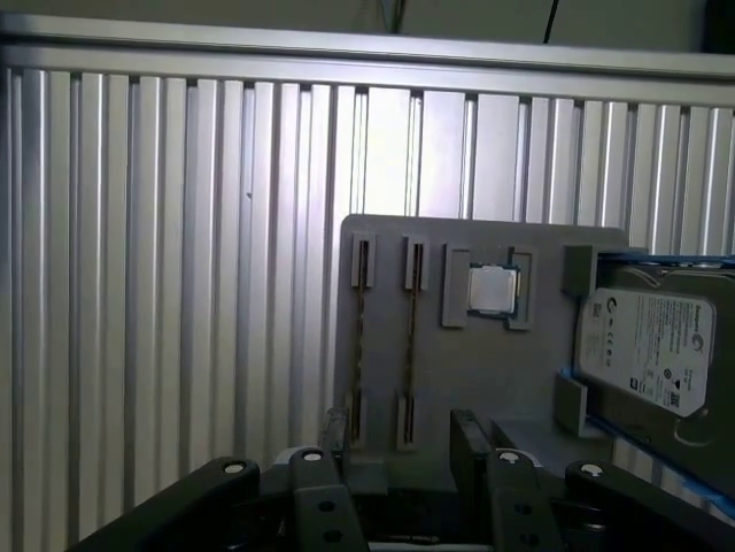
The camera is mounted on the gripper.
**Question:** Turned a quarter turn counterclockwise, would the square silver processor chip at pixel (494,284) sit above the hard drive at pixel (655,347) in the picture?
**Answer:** no

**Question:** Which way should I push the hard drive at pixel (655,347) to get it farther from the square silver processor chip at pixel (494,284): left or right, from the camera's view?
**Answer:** right

